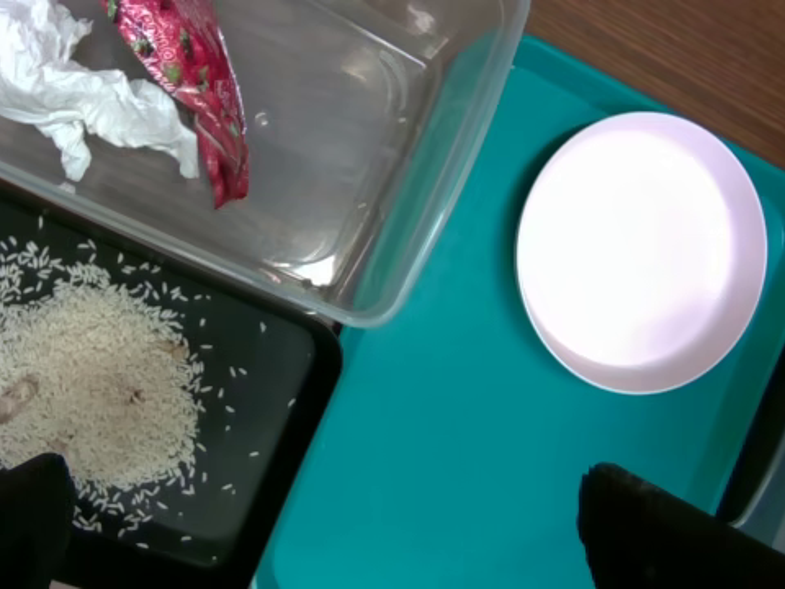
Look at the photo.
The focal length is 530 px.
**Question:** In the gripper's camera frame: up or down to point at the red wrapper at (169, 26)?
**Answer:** up

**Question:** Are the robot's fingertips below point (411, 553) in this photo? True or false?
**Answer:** False

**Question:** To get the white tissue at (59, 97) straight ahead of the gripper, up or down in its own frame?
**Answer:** Up

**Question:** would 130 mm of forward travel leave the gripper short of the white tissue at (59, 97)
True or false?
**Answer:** True

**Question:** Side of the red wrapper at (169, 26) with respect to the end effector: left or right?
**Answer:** left

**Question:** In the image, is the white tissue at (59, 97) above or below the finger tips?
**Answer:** Above

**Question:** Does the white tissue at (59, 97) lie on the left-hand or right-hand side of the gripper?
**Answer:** left

